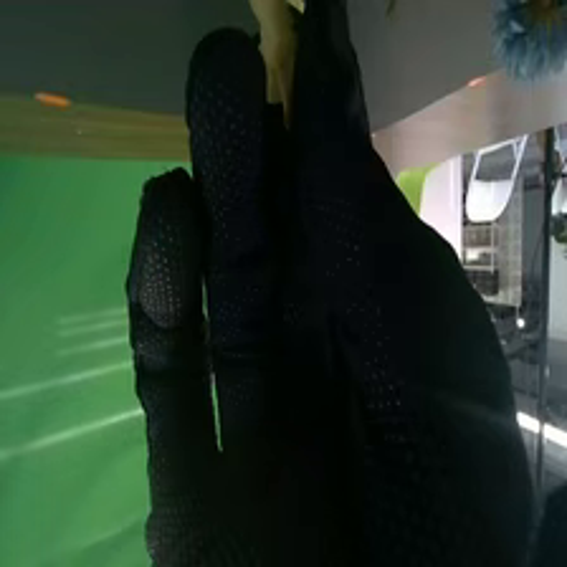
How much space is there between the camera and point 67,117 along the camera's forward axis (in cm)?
24.0

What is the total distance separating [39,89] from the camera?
0.667ft

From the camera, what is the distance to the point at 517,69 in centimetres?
14.2

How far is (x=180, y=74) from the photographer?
214 millimetres

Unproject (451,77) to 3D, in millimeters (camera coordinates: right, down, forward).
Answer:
(139, -96, 238)

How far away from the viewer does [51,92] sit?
0.684 ft

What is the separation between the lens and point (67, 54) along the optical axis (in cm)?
18.3

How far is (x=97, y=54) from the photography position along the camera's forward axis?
7.39 inches

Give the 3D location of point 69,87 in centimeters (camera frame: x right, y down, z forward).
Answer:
(-15.8, -8.0, 20.7)

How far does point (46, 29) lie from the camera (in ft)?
0.546

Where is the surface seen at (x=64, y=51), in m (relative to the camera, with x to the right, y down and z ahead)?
(-0.141, -0.082, 0.180)

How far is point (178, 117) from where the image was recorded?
0.856ft
